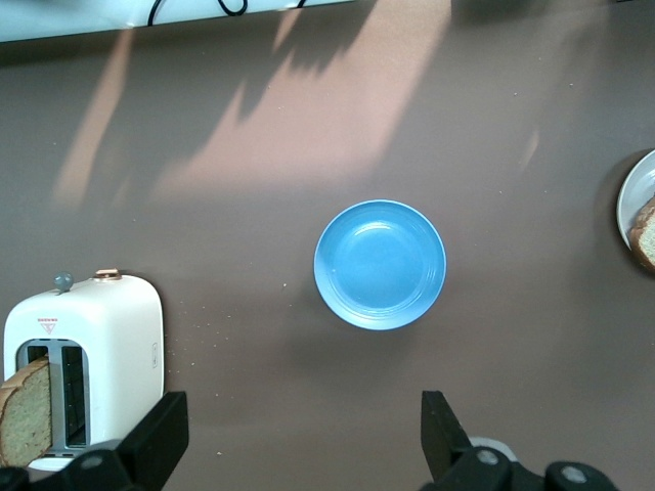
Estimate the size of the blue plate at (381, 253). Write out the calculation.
Physical span ≈ 19.9 cm
Edges: (333, 311), (426, 218)
Span in pixels = sqrt((426 - 333)^2 + (311 - 218)^2) = 132 px
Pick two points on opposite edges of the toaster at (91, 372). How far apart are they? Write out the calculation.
Physical span ≈ 19.9 cm
Edges: (68, 288), (111, 440)
Span in pixels = sqrt((111 - 68)^2 + (440 - 288)^2) = 158 px
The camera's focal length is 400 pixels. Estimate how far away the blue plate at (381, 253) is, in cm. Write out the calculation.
Depth = focal length * physical span / span in pixels = 400 * 19.9 / 132 = 60.3 cm
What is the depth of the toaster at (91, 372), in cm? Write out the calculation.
Depth = focal length * physical span / span in pixels = 400 * 19.9 / 158 = 50.4 cm
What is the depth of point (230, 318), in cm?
63.5
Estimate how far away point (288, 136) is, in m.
0.61
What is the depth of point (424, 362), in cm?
63.6
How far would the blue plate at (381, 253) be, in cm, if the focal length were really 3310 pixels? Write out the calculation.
Depth = focal length * physical span / span in pixels = 3310 * 19.9 / 132 = 499.0 cm
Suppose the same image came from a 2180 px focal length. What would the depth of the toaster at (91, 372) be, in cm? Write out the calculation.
Depth = focal length * physical span / span in pixels = 2180 * 19.9 / 158 = 274.6 cm
